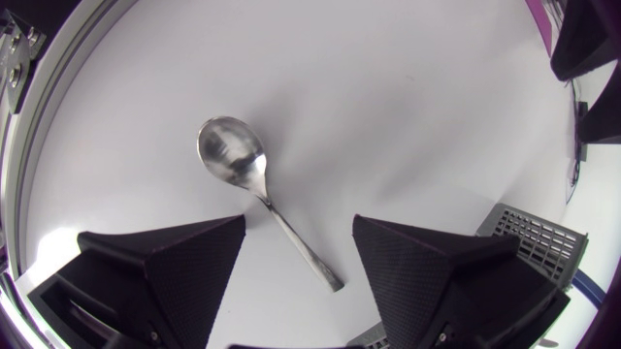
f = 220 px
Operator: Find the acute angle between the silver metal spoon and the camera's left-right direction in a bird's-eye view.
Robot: 55 degrees
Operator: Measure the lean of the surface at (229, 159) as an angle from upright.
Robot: 77 degrees
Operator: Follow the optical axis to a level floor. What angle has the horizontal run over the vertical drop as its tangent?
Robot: 18 degrees
